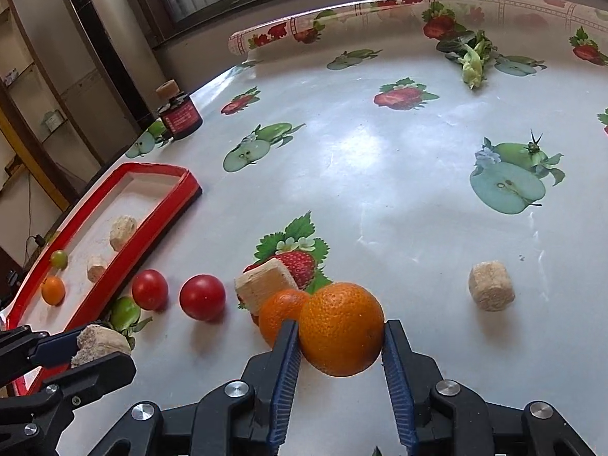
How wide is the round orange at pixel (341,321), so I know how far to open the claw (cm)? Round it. About 3cm.
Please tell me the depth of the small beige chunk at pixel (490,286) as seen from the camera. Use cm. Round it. About 15cm.
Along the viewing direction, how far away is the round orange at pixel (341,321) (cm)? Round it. About 11cm.
